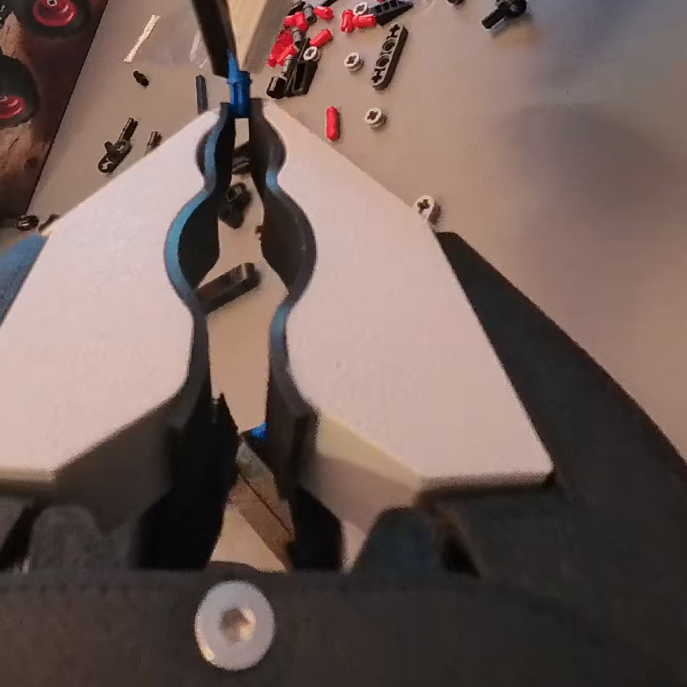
Q1. Is pixel 315,374 farther from the camera than the small blue plastic pin at 237,86, or is it the other way around?
A1. small blue plastic pin at 237,86

Q2. how far the small blue plastic pin at 237,86 from pixel 14,449
Answer in inches. Number only.
A2. 3.6

Q3. I want to know how far pixel 498,205 is from the camera. Answer in inches. Number only.
A3. 8.1

Q4. Need depth of pixel 14,449 from the camera. Answer in inches. Number only.
A4. 2.6

Q5. Say which is nearer to the lens: pixel 203,540 or pixel 335,301.
A5. pixel 335,301

Q6. What's the range from the camera to pixel 564,629, in inches? Number only.
A6. 2.3

Q7. Estimate the camera's range to pixel 464,271. Answer in inches. Number only.
A7. 3.6

